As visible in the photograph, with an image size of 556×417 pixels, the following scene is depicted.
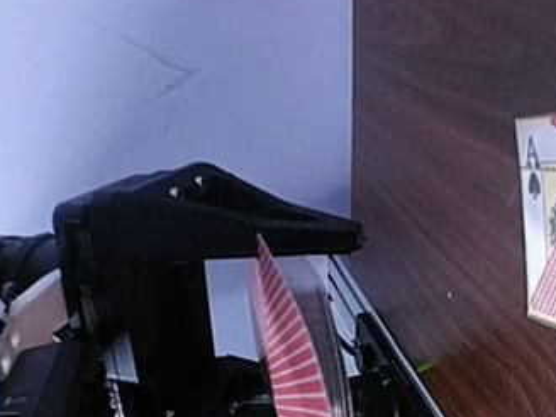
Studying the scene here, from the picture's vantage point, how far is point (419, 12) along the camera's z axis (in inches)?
14.08

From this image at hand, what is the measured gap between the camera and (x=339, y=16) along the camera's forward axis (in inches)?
20.45

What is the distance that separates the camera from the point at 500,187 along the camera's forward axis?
0.970ft

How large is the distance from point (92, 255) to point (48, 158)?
0.406 m

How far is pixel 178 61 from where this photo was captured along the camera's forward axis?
0.529 meters

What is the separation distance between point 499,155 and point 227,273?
386 millimetres

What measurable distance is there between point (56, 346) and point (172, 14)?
1.355ft

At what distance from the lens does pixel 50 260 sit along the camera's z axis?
21.8cm

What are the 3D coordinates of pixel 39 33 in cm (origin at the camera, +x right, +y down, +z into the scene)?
(-22.6, -16.3, 49.4)

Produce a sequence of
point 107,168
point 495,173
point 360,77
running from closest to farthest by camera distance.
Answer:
point 495,173, point 360,77, point 107,168

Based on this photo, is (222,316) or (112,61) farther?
(222,316)

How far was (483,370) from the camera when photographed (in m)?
0.334

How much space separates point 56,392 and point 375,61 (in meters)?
0.380

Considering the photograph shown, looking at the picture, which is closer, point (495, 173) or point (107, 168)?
point (495, 173)

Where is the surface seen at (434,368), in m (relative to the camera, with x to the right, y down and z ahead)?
(0.116, 0.121, 0.409)

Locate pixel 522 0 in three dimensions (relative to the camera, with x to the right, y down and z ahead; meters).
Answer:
(0.118, -0.101, 0.248)

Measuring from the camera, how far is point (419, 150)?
1.288 feet

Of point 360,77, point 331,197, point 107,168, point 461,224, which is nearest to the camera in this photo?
point 461,224

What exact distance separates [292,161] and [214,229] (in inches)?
16.16

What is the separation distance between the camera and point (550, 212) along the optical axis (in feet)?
0.732

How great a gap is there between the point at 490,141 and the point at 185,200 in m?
0.188

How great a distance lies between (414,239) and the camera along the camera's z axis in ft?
1.382

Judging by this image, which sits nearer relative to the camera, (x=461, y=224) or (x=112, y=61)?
(x=461, y=224)
